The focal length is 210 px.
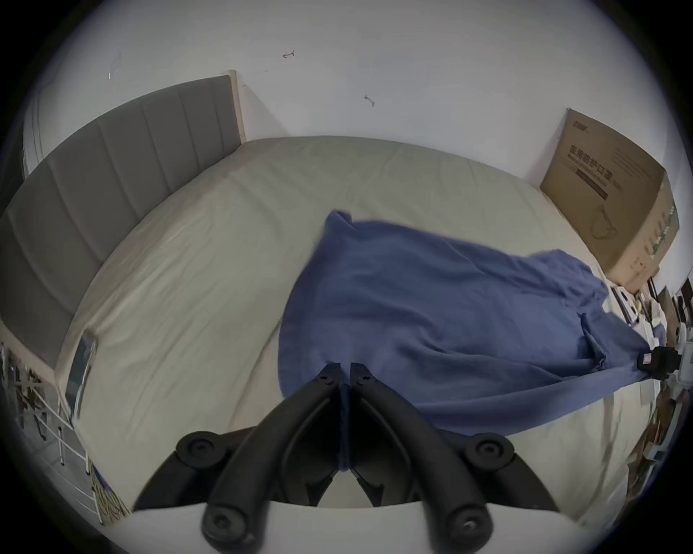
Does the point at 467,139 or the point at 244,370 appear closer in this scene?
the point at 244,370

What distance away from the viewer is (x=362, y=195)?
387 millimetres

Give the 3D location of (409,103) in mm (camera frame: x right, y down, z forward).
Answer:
(248, -693, 596)

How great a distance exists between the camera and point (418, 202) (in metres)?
0.382

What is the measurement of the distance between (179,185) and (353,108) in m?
0.716

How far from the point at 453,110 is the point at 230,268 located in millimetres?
944

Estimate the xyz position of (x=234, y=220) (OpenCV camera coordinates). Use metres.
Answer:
(-0.205, -0.105, 0.330)

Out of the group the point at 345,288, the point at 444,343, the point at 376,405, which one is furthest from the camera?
the point at 345,288

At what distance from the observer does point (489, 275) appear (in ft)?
0.785

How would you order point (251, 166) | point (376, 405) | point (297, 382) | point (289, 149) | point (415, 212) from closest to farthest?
point (376, 405) < point (297, 382) < point (415, 212) < point (251, 166) < point (289, 149)

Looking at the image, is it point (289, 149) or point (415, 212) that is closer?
point (415, 212)

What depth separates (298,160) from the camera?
0.519 metres

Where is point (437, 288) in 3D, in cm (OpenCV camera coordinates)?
(11.6, 1.3, 24.6)

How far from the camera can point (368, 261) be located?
0.263m

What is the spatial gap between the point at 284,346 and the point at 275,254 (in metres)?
0.138

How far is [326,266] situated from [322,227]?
8.9 cm

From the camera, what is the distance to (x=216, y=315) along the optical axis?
0.702 ft

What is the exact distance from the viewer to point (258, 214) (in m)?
0.341

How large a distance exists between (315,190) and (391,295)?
0.922 ft

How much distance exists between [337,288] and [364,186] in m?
0.276

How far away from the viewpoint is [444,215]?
35.9 cm

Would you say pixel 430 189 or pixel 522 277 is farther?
pixel 430 189

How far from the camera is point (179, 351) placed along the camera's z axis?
0.179 m
